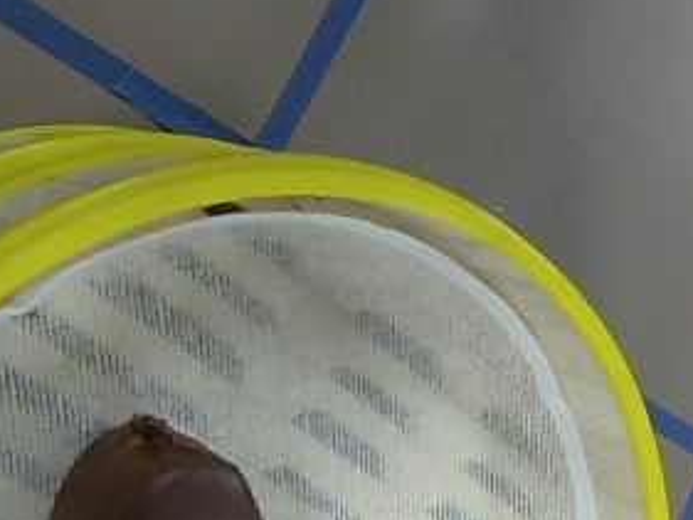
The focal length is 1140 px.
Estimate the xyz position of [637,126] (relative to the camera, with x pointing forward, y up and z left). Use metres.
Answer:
(0.432, 0.050, -0.109)

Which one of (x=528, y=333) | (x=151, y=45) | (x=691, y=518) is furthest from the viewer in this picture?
(x=691, y=518)

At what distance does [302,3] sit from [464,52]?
6.3cm

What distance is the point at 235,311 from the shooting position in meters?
0.252

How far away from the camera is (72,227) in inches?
7.98

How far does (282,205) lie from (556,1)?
0.673 ft

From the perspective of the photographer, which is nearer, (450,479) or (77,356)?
(77,356)

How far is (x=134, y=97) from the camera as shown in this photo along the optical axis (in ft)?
1.096

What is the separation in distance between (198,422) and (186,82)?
0.413 ft

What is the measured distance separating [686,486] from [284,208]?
0.289 m

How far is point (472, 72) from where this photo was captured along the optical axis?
15.46 inches

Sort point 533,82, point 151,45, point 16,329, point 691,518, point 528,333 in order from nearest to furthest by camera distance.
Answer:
point 16,329 < point 528,333 < point 151,45 < point 533,82 < point 691,518

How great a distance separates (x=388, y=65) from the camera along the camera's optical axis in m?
0.376

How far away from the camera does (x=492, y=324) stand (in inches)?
10.89

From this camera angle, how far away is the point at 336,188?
0.764ft

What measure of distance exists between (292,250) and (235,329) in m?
0.022

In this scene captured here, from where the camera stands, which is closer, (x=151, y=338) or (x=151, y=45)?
(x=151, y=338)

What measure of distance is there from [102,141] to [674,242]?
0.824ft

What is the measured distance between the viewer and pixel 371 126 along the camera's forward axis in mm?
375

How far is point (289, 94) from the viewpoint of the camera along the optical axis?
35.9 cm

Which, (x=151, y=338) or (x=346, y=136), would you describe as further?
(x=346, y=136)

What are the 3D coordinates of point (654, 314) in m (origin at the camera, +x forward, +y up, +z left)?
(0.446, -0.021, -0.120)

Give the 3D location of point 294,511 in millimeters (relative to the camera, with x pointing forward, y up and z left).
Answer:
(270, -60, 12)
